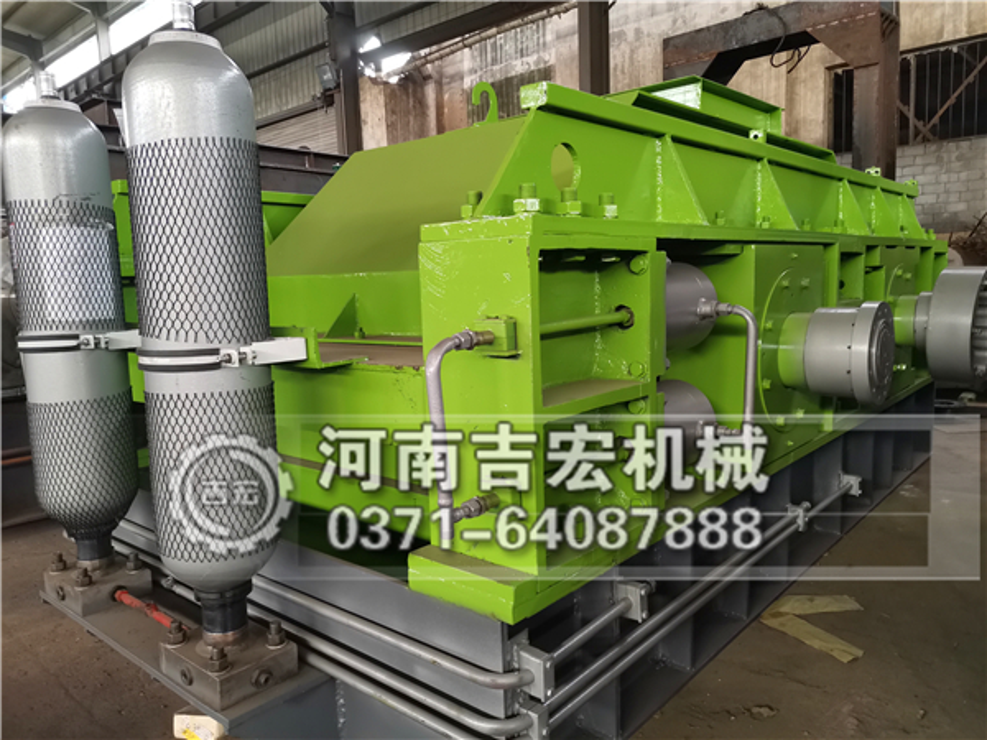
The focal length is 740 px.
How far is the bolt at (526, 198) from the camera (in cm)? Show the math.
Opposite edges: (526, 182), (526, 213)
Physical span ~ 7.5 cm
Span in the image = 213 - 182 = 31 px
Depth = focal length * physical span / span in the image = 740 * 7.5 / 31 = 179.0 cm
